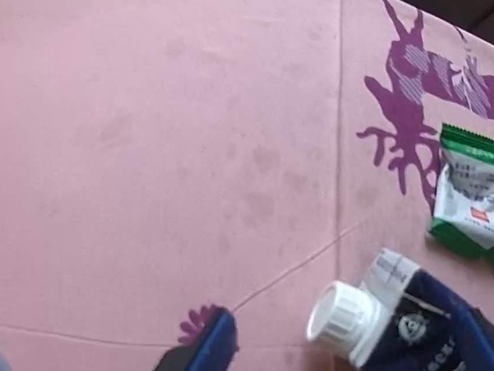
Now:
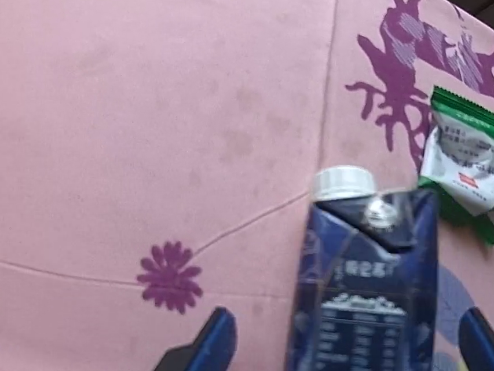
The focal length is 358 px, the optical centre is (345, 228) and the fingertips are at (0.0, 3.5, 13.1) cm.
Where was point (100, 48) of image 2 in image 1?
[119, 117]
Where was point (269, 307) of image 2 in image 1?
[300, 356]
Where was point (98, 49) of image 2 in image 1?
[118, 118]
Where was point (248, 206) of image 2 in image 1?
[275, 265]
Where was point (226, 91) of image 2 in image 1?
[244, 153]
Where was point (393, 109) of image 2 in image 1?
[404, 151]
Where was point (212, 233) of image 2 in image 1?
[244, 293]
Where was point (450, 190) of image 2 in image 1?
[462, 228]
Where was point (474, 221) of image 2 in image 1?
[487, 253]
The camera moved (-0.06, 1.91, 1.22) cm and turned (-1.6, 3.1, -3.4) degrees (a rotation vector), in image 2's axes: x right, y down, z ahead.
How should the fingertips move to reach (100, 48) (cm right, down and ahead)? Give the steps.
In image 1: (119, 117)
Lens distortion: too large to triangulate
Estimated depth ≈ 11.9 cm
Right of the camera ≈ -11.2 cm
Down from the camera ≈ -8.2 cm
Offset = (right, down, depth) - fingertips = (-11.2, -8.2, 11.9) - (0.0, 3.5, 13.1) = (-11.2, -11.7, -1.2) cm
Between the fingers? no
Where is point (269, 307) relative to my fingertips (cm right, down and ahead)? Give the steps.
In image 1: (300, 356)
Lens distortion: too large to triangulate
Estimated depth ≈ 14.0 cm
Right of the camera ≈ -3.1 cm
Down from the camera ≈ 3.2 cm
Offset = (right, down, depth) - fingertips = (-3.1, 3.2, 14.0) - (0.0, 3.5, 13.1) = (-3.1, -0.3, 0.9) cm
Between the fingers? maybe
